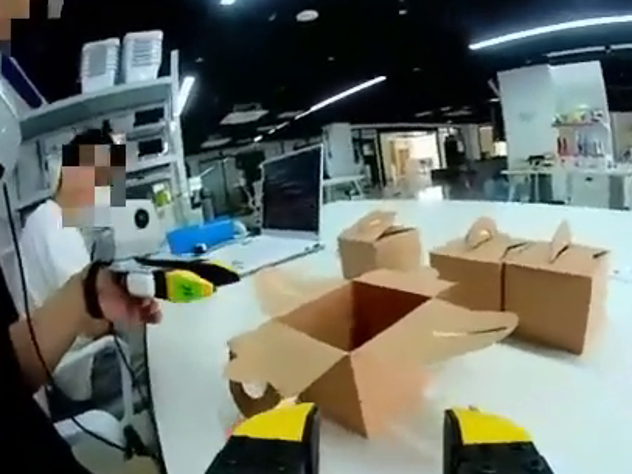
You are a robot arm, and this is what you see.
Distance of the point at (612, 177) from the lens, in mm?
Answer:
About 2054 mm
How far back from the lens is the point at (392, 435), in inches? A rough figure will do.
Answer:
About 8 in
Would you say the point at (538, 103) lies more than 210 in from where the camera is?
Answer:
No
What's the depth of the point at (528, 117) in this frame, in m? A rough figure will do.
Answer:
About 3.94 m
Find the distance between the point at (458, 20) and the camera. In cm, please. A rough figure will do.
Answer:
About 295 cm
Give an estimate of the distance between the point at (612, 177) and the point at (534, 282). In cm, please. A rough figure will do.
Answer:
About 313 cm
